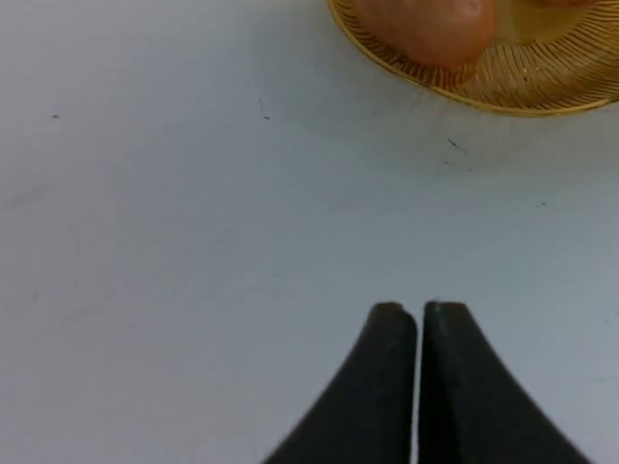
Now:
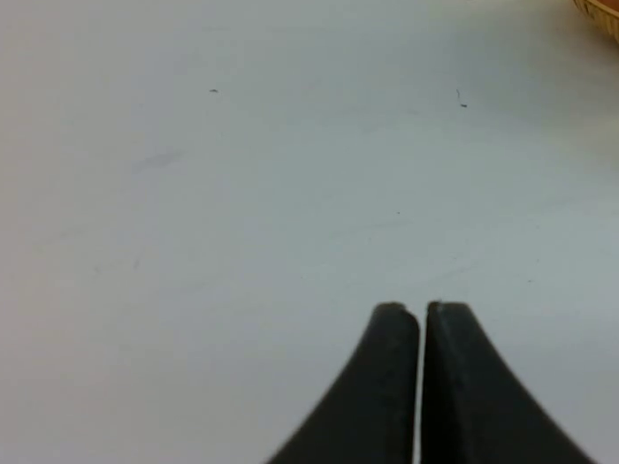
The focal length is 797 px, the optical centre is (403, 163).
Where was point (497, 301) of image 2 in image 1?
[298, 298]
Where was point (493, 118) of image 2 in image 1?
[289, 129]
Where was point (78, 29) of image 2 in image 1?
out of view
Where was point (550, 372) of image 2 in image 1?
[333, 348]
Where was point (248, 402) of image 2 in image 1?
[139, 398]
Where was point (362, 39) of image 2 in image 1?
[174, 46]
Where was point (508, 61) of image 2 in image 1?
[297, 64]
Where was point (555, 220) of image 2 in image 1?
[336, 223]
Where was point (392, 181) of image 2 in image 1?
[216, 200]
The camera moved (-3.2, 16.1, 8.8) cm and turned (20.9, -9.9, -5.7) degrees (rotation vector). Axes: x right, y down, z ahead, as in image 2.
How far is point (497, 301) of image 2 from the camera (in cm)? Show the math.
Same point in image 1: (298, 298)
Lens distortion: small
With the camera's turn undone = (298, 298) rotated by (-20.9, 9.9, 5.7) degrees = (402, 623)
Parallax in y = 623 - 301 = 322 px
Pixels from centre = 623 - 163 = 460 px
Depth = (focal length * move down - pixels from centre * move ahead) / parallax = (797 * 16.1 - 460 * 8.8) / 322 = (12831.7 - 4048) / 322 = 8783.7 / 322 = 27.3 cm
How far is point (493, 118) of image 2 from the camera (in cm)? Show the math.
Same point in image 1: (289, 129)
Lens distortion: small
With the camera's turn undone = (289, 129) rotated by (-20.9, 9.9, 5.7) degrees = (416, 423)
Parallax in y = 423 - 118 = 305 px
Pixels from centre = 423 - 163 = 260 px
Depth = (focal length * move down - pixels from centre * move ahead) / parallax = (797 * 16.1 - 260 * 8.8) / 305 = (12831.7 - 2288) / 305 = 10543.7 / 305 = 34.6 cm
